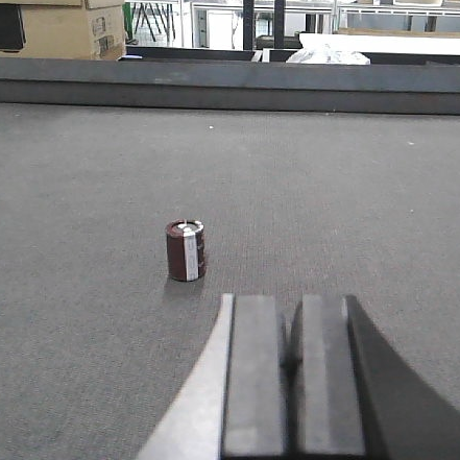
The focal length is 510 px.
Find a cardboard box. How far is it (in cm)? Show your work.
Pixel: (57, 32)
Edges: (40, 6), (40, 56)
Span in the image = 56 - 6 = 50 px
Actual span: about 8.6 cm
Distance from the camera = focal length * actual span / span in the image = 510 * 8.6 / 50 = 87.7 cm
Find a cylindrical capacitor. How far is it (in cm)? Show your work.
Pixel: (186, 245)
Edges: (183, 220), (188, 281)
Span in the image = sqrt((188 - 183)^2 + (281 - 220)^2) = 61 px
Actual span: about 5.0 cm
Distance from the camera = focal length * actual span / span in the image = 510 * 5.0 / 61 = 41.8 cm
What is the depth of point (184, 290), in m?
0.409
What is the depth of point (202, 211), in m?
0.542
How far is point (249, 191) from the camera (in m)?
0.593
